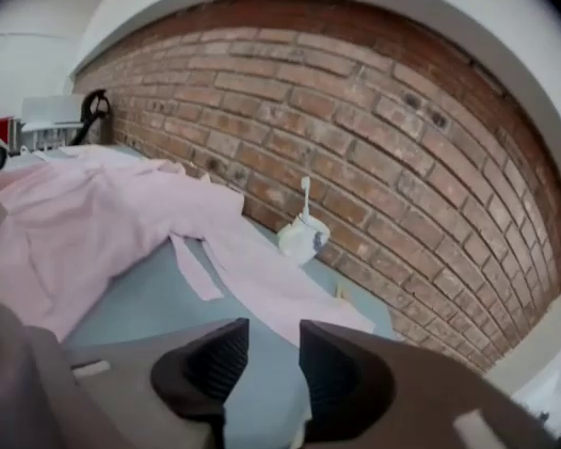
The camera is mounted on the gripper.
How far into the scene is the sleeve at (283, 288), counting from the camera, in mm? 247 mm
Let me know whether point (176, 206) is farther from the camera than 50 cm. No
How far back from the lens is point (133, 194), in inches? 8.9 in
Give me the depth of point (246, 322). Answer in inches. 4.0 in
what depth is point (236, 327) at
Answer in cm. 8.9 cm
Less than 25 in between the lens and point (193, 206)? Yes
